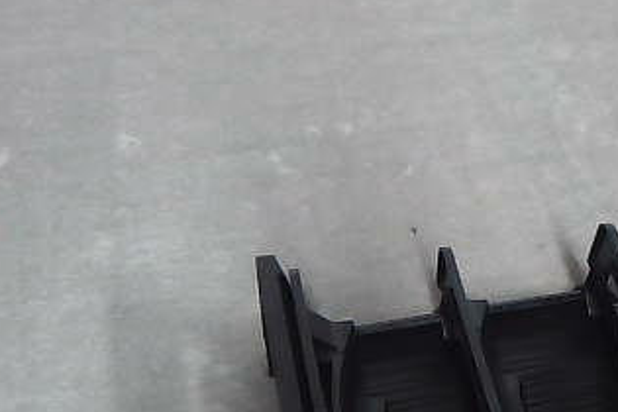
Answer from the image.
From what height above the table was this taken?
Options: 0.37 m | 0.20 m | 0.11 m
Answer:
0.37 m
